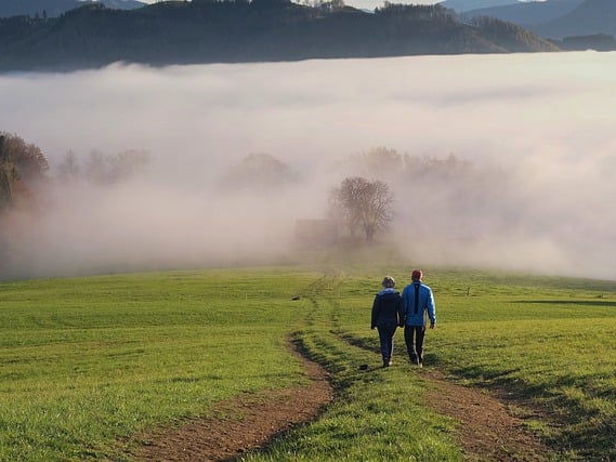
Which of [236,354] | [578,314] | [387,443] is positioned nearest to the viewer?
[387,443]

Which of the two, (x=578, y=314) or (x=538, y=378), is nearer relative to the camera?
(x=538, y=378)

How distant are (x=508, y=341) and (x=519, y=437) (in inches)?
679

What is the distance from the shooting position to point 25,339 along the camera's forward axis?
46377 millimetres

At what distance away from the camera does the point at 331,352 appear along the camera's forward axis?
114ft

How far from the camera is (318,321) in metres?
51.9

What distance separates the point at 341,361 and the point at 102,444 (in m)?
16.7

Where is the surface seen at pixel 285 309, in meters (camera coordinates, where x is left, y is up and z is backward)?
(2.09, -7.30, -60.06)

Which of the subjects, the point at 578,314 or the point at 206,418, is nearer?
the point at 206,418

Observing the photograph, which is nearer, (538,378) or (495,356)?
(538,378)

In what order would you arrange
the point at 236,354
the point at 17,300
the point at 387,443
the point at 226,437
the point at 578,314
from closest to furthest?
the point at 387,443 → the point at 226,437 → the point at 236,354 → the point at 578,314 → the point at 17,300

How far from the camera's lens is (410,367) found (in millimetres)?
26651

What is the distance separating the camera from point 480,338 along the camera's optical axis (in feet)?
113

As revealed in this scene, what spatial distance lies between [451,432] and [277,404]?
7.68m

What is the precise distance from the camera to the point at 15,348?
1679 inches

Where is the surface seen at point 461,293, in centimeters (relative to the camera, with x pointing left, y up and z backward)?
(-1811, -741, -7647)

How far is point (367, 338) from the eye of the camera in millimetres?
38489

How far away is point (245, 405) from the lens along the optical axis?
21.2 metres

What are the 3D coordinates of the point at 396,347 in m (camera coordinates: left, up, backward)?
(-4.68, -6.17, -34.26)

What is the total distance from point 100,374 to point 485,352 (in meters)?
18.1

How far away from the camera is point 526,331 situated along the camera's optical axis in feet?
118

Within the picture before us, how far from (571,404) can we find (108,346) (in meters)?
31.5

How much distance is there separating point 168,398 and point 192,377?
5741 mm
